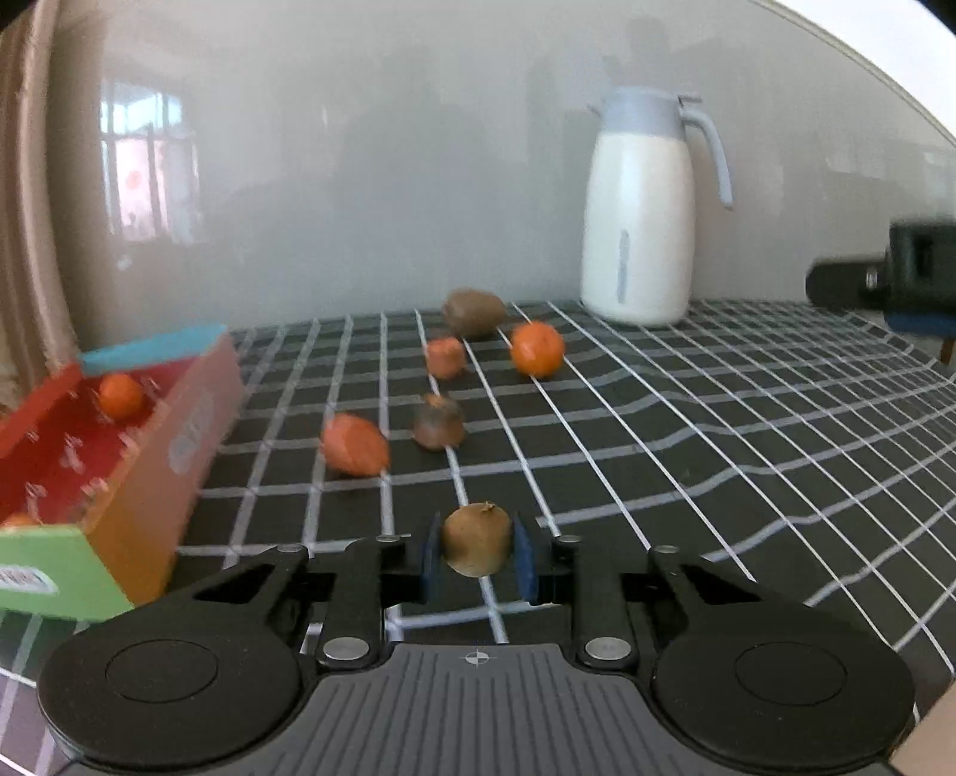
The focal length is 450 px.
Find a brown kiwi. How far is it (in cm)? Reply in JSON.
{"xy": [477, 538], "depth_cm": 12.1}
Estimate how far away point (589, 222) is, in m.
0.448
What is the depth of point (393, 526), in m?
0.207
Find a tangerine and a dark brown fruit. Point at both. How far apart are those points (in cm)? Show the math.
Tangerine: at (121, 394), depth ≈ 27.0 cm
Dark brown fruit: at (440, 422), depth ≈ 25.7 cm
Difference in the image plane ≈ 26.1 cm
Depth difference = 27.0 − 25.7 = 1.3 cm
Straight-line distance = √(difference in the image plane² + depth difference²) = √(26.1² + 1.3²) = 26.1 cm
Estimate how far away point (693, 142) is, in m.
0.480
